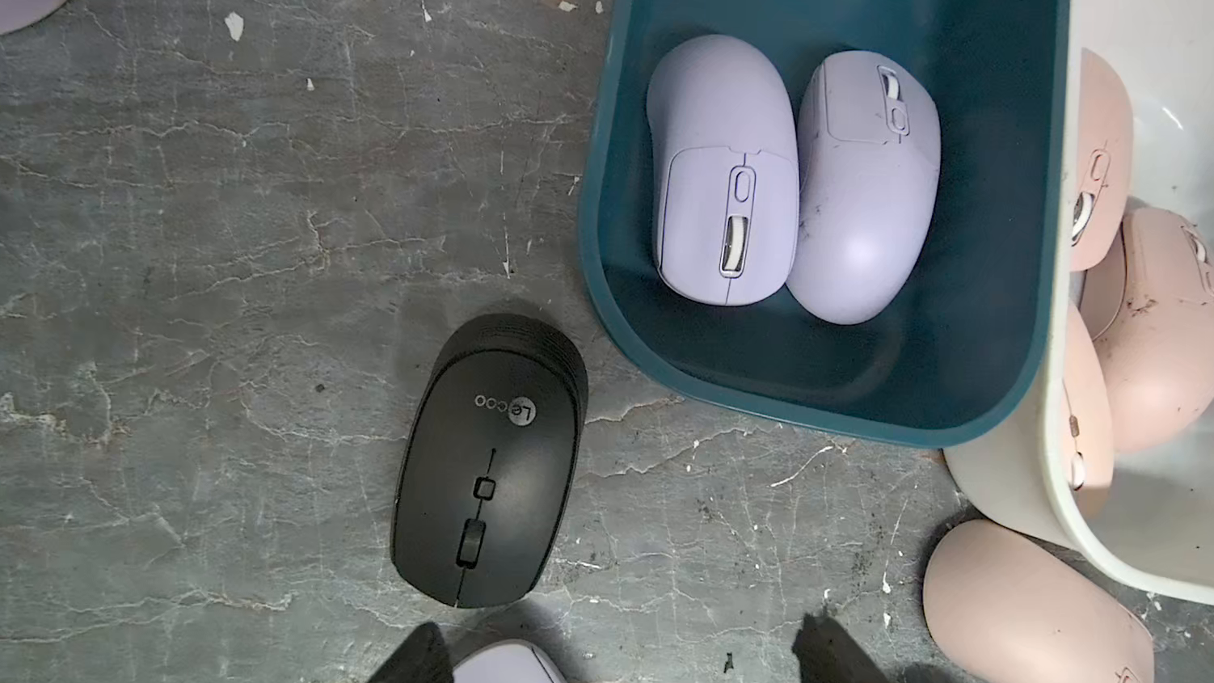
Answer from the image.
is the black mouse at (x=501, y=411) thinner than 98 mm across Yes.
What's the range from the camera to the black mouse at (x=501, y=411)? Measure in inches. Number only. 7.3
